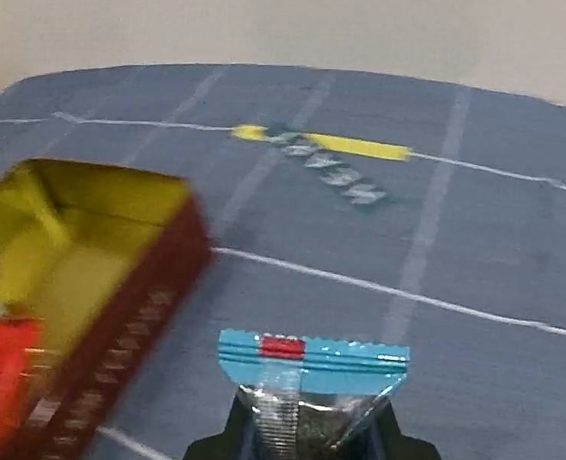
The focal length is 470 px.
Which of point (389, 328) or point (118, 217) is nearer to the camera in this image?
point (389, 328)

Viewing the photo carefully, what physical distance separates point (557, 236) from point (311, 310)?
0.503ft

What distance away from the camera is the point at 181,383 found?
0.705ft

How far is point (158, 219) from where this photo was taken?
0.953 feet

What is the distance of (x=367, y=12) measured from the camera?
1.274ft

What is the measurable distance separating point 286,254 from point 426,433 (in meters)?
0.128

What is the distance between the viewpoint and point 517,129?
0.327 meters

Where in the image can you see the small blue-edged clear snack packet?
(313, 420)

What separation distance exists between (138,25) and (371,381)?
529mm

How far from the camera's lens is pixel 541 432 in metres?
0.164

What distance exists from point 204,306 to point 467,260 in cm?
14.5

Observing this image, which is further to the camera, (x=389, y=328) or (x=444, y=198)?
(x=444, y=198)

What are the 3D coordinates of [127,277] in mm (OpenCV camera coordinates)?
(-72, 21, 208)

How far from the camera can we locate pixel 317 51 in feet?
1.434

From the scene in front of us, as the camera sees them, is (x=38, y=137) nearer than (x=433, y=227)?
No

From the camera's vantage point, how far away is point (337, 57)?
0.430 m

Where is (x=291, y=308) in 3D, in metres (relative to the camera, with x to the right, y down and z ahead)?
(0.004, 0.040, 0.239)

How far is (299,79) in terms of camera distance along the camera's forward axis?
43.1 centimetres
